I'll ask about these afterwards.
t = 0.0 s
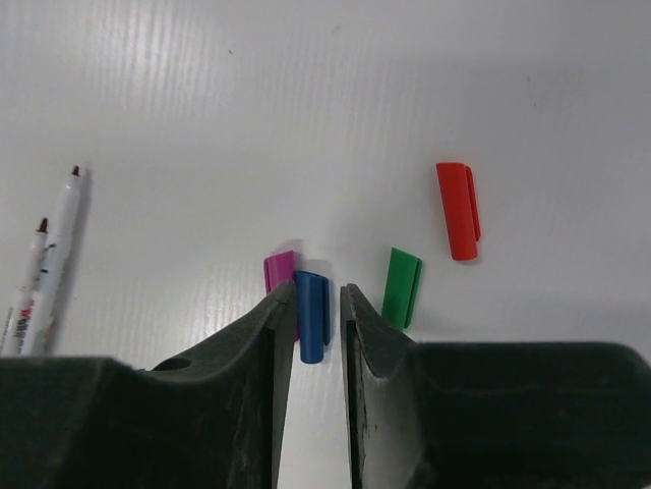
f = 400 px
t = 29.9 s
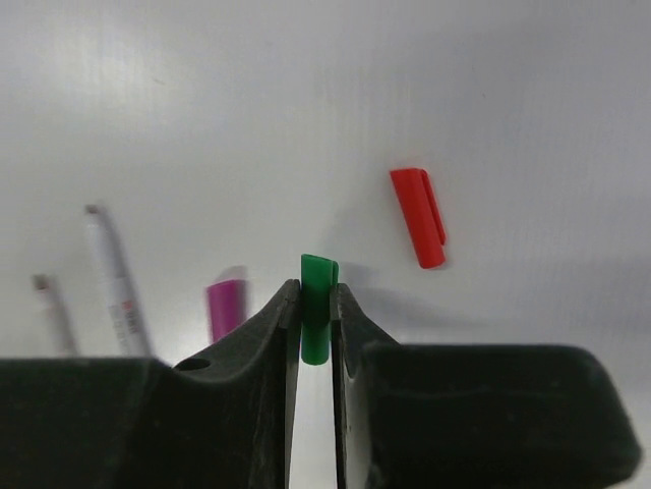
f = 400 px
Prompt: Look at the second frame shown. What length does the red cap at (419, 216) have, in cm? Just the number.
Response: 4

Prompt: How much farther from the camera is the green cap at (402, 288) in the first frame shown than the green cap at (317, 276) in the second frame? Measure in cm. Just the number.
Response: 3

